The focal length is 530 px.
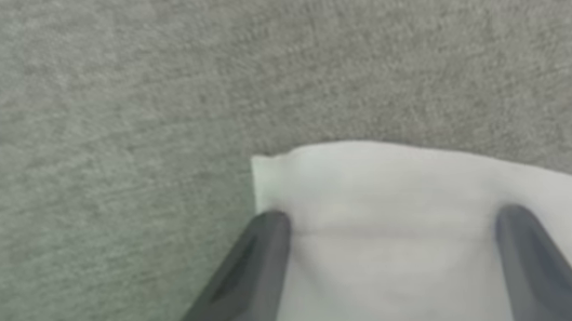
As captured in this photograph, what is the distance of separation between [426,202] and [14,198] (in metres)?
0.076

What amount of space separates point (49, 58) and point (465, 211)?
0.083m

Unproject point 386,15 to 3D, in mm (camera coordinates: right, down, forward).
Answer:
(19, -28, 102)

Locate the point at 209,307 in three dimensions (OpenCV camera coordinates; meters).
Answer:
(-0.011, 0.022, 0.082)

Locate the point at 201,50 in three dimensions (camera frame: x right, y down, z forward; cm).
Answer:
(-1.5, -2.1, 10.8)

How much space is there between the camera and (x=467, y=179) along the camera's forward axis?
0.326ft

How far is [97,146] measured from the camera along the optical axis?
10.9 cm

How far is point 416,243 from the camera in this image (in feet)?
0.331

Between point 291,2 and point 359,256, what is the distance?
51mm

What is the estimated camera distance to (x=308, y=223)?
0.344 ft

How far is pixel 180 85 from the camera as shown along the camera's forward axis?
4.26 inches

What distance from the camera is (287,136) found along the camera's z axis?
0.106m

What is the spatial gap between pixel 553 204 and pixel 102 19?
0.093m

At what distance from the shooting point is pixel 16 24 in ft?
0.363

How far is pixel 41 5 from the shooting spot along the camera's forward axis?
11.0cm

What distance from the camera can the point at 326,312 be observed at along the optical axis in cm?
10.3
